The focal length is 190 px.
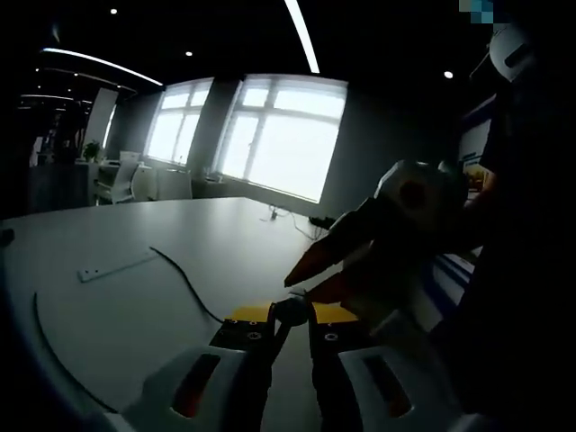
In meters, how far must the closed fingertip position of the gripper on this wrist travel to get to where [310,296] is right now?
0.038

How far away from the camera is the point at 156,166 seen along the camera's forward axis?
3403 millimetres

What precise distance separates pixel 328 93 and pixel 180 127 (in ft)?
9.933

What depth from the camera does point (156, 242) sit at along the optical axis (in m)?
0.570

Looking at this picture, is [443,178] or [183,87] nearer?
[443,178]

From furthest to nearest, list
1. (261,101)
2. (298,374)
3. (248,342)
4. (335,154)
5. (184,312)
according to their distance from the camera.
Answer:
(261,101), (335,154), (184,312), (298,374), (248,342)

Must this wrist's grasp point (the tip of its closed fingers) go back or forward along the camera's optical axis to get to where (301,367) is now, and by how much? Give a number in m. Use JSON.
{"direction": "forward", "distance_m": 0.170}

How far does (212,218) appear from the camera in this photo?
107.6 cm

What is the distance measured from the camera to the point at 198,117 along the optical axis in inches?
119.53

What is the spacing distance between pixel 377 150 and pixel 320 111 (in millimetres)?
974

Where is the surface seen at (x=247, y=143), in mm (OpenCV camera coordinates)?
(-678, -1154, 2752)

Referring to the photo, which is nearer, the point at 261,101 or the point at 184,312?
the point at 184,312

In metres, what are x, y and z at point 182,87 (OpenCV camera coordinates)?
(-2.612, -3.107, 3.194)

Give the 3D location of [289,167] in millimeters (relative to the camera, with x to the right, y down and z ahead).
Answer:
(-30, -690, 2574)

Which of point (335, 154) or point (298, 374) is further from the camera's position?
point (335, 154)

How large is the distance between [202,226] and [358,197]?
1845 millimetres

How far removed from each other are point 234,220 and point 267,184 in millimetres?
1600

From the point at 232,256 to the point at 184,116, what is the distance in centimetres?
392.9

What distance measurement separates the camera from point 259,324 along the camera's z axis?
0.089 metres

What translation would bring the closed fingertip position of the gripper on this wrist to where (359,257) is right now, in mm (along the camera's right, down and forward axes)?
(63, -19, 60)

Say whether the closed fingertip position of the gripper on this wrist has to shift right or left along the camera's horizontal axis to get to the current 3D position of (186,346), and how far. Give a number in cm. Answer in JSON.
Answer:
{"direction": "left", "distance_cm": 19.7}

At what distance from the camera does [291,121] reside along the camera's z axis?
2505mm

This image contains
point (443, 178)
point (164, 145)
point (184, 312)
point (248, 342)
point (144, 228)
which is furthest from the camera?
point (164, 145)

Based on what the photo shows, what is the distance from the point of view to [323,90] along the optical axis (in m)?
2.304

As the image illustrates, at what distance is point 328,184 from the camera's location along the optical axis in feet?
7.584

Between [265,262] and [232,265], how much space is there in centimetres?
14.9

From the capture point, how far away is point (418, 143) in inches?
73.27
